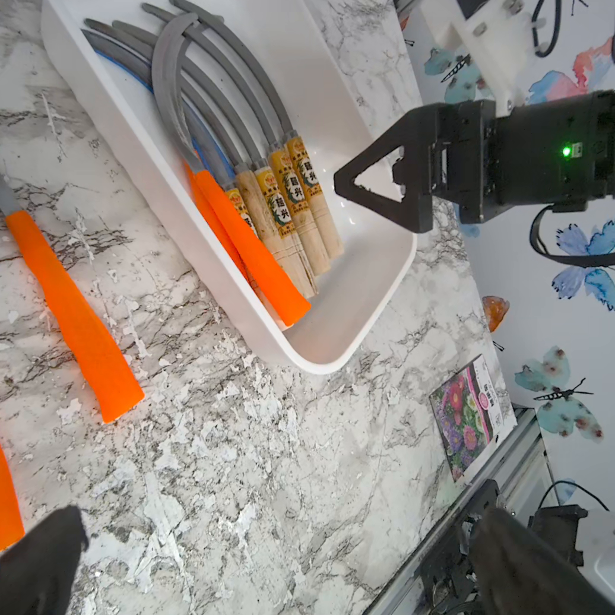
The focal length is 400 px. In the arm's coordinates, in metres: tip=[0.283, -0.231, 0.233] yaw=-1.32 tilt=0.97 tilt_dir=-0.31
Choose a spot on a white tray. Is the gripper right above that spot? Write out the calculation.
White tray: pixel (349, 317)
Spot straight below the gripper: (62, 466)
Offset right in the picture ~ 0.223 m
Offset up in the picture ~ 0.118 m
Picture right, in the arm's axes = (cos(yaw), sin(yaw)) = (cos(-1.32), sin(-1.32)) = (0.248, -0.969)
Picture up, in the arm's axes = (-sin(yaw), cos(yaw)) = (0.969, 0.248)
Move = offset right * picture right + offset up * picture up = 0.223 * (0.248, -0.969) + 0.118 * (0.969, 0.248) = (0.170, -0.187) m
Goal = tip + move = (0.283, -0.231) + (0.170, -0.187) = (0.453, -0.418) m
Length of the move = sqrt(0.170**2 + (-0.187)**2) = 0.253 m
Lined up (within 0.02 m)? 0.253 >= 0.02, so no
